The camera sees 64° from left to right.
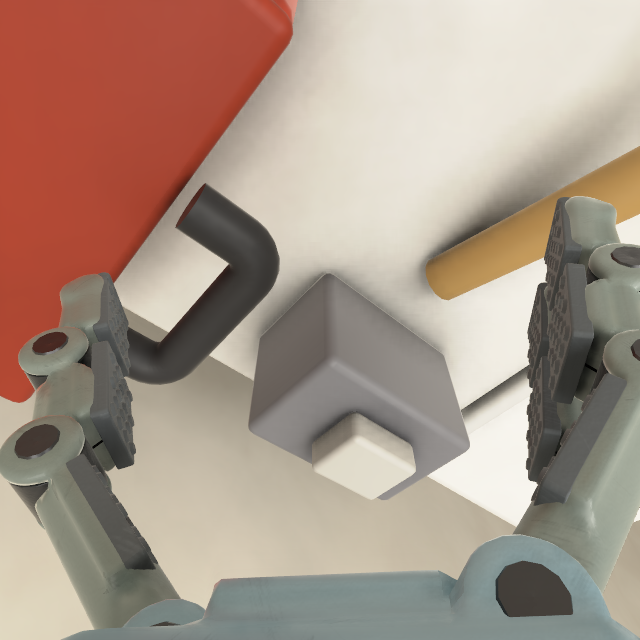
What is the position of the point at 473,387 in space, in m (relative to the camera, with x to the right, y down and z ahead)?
(0.123, 0.054, 0.411)

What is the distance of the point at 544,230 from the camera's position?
270mm

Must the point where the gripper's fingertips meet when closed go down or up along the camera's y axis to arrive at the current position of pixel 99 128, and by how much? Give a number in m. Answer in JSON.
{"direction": "up", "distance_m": 0.054}

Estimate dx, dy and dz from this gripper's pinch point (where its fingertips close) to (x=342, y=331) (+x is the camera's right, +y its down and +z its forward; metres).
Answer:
(0.011, 0.017, 0.150)

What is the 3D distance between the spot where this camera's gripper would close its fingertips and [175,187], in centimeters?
7.7

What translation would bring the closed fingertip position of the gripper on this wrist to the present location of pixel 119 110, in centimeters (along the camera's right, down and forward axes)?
(-6.7, -5.8, 2.2)

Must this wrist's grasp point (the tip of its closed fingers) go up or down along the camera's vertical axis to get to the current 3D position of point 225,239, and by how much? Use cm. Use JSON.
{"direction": "up", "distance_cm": 1.9}

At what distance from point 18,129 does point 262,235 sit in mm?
88

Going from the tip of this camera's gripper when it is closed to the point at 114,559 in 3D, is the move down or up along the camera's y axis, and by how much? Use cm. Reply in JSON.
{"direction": "down", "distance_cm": 4.6}

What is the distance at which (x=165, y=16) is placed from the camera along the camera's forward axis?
0.151 meters

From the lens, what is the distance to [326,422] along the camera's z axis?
0.300 m

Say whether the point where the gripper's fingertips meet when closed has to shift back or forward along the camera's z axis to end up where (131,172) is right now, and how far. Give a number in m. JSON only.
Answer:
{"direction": "forward", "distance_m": 0.034}

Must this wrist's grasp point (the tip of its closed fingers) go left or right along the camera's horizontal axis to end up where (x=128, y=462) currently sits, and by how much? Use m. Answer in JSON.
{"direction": "left", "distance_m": 0.043}

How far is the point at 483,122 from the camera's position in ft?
0.928

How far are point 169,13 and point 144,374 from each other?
5.57 inches

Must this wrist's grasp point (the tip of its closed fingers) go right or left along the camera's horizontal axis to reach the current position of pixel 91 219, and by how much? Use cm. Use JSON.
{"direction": "left", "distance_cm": 8.7}

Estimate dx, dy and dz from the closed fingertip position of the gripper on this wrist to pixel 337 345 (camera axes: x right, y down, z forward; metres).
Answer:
(0.008, 0.024, 0.137)

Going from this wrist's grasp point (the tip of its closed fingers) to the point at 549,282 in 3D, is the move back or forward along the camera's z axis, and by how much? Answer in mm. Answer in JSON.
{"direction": "back", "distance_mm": 22}

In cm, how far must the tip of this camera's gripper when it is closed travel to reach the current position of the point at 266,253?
5.5

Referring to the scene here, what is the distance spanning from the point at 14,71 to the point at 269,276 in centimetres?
10.4
